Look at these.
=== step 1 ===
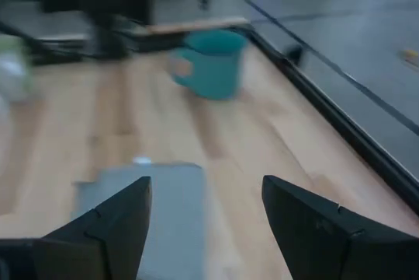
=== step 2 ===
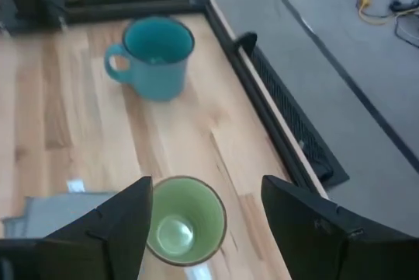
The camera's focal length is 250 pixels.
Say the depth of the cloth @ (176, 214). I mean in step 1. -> approximately 29.7 centimeters
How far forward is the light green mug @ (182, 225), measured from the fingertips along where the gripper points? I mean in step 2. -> approximately 18.9 centimeters
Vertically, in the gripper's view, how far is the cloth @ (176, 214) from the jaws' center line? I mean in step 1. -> down by 12.8 centimeters
